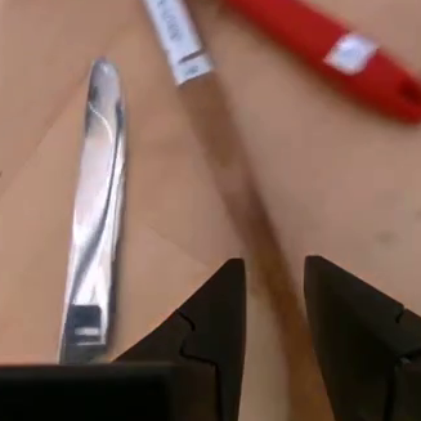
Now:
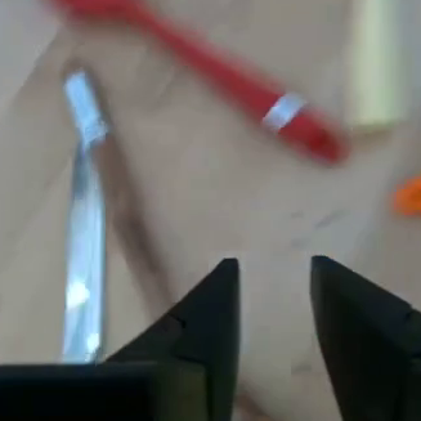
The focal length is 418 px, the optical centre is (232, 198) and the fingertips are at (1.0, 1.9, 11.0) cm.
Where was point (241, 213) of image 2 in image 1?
[316, 187]
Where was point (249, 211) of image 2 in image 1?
[326, 187]
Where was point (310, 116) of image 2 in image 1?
[393, 63]
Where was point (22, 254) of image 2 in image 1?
[10, 205]
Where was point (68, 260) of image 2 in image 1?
[74, 219]
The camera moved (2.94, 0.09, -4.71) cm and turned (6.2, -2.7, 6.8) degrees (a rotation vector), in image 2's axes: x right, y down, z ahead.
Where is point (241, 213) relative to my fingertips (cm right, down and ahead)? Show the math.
Same point in image 1: (316, 187)
Lens distortion: small
With the camera's turn undone = (316, 187) rotated by (-6.2, 2.7, -6.8) degrees = (338, 221)
Shift in x = 338 - 241 = 97 px
Pixels from centre = 338 - 232 = 106 px
Depth = (focal length × move right - pixels from centre × move ahead) / shift = (418 × 2.94 - 106 × (-4.71)) / 97 = (1228.92 - (-499.26)) / 97 = 1728.18 / 97 = 17.8 cm
Right of the camera = (x - centre x) × depth / focal length = (241 - 232) × 17.8 / 418 = 0.4 cm
Down from the camera = (y - centre y) × depth / focal length = (213 - 198) × 17.8 / 418 = 0.6 cm
From the fingertips = (right, down, depth) - fingertips = (0.4, 0.6, 17.8) - (1.0, 1.9, 11.0) = (-0.6, -1.3, 6.8) cm
Would the fingertips close on that exact spot? no
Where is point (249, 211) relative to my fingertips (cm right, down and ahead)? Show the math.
Same point in image 1: (326, 187)
Lens distortion: small
With the camera's turn undone = (326, 187) rotated by (-6.2, 2.7, -6.8) degrees = (348, 220)
Shift in x = 348 - 249 = 99 px
Pixels from centre = 348 - 232 = 116 px
Depth = (focal length × move right - pixels from centre × move ahead) / shift = (418 × 2.94 - 116 × (-4.71)) / 99 = (1228.92 - (-546.36)) / 99 = 1775.28 / 99 = 17.9 cm
Right of the camera = (x - centre x) × depth / focal length = (249 - 232) × 17.9 / 418 = 0.7 cm
Down from the camera = (y - centre y) × depth / focal length = (211 - 198) × 17.9 / 418 = 0.6 cm
From the fingertips = (right, down, depth) - fingertips = (0.7, 0.6, 17.9) - (1.0, 1.9, 11.0) = (-0.3, -1.3, 6.9) cm
Would the fingertips close on that exact spot? no
